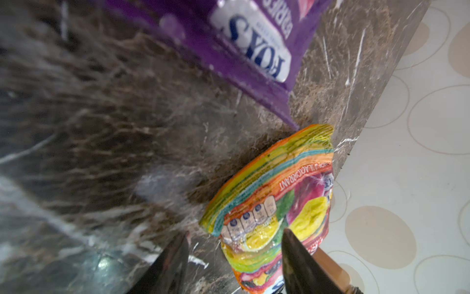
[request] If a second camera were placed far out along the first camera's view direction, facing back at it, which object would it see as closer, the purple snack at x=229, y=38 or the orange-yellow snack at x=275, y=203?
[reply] The orange-yellow snack
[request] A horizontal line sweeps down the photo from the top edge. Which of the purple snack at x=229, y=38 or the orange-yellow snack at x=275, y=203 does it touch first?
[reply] The purple snack
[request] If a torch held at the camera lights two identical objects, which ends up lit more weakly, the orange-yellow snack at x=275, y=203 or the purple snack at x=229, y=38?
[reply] The orange-yellow snack
